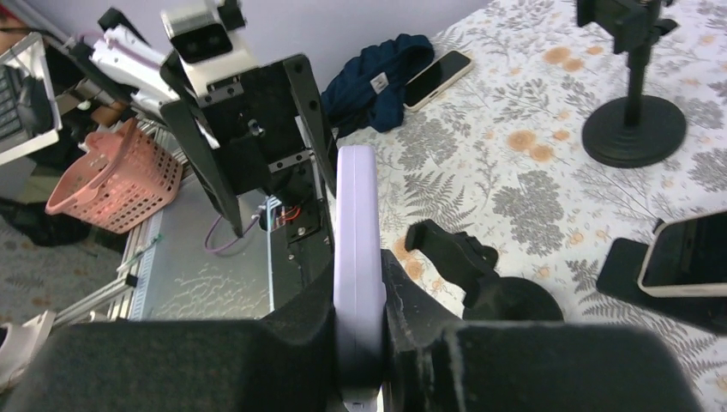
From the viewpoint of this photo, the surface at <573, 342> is 3.3 cm away.
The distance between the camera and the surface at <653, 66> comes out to 51.9 cm.
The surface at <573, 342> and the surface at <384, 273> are 7.9 cm apart.
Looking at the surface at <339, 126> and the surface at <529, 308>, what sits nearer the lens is the surface at <529, 308>.
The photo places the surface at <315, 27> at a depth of 77.8 cm.
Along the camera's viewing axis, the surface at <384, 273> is 11.1 cm out.
